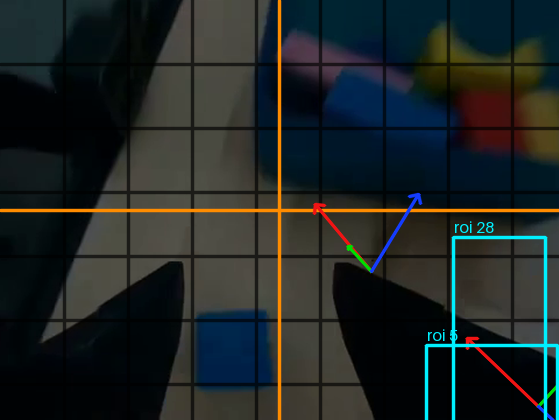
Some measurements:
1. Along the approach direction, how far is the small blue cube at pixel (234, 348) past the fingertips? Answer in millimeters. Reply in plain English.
26 mm from the fingertips.
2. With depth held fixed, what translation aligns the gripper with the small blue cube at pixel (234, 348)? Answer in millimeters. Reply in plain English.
Adjust 7 mm to the left and 48 mm down.
